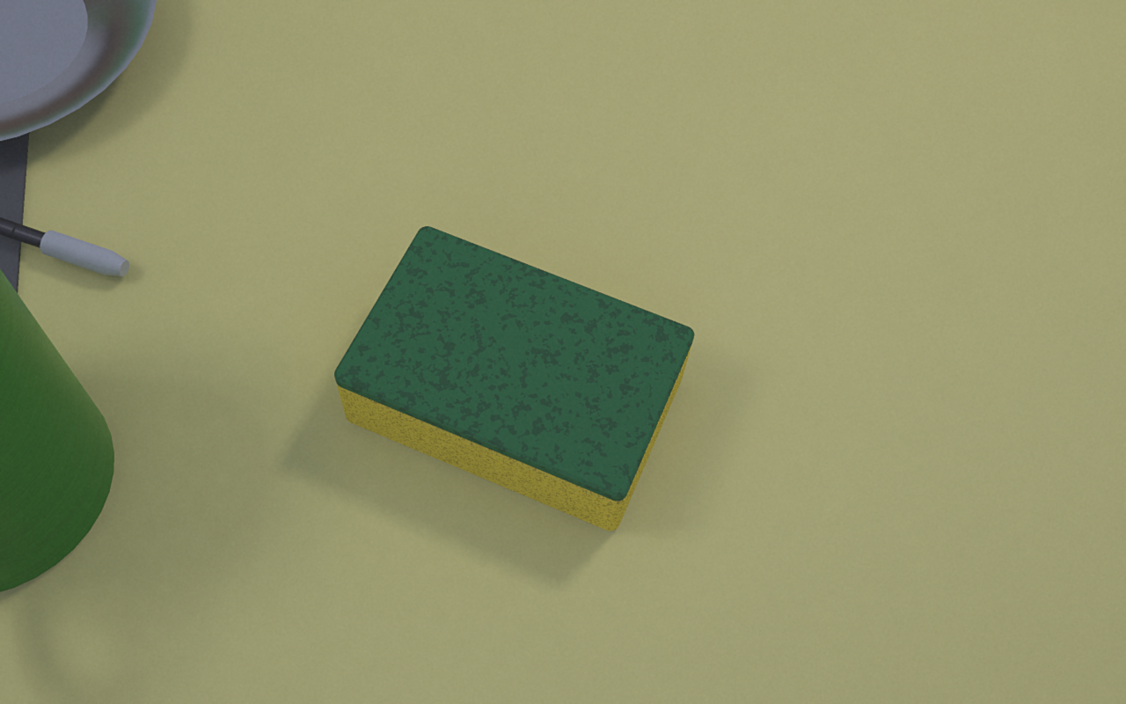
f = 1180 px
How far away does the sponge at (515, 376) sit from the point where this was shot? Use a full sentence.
From the lens, the sponge at (515, 376) is about 15.6 inches away.

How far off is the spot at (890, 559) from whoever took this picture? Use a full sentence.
From the lens, the spot at (890, 559) is about 16.1 inches away.

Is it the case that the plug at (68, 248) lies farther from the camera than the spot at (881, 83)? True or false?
False

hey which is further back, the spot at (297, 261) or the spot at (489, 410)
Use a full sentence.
In terms of distance to the camera, between the spot at (297, 261) and the spot at (489, 410) the larger belongs to the spot at (297, 261).

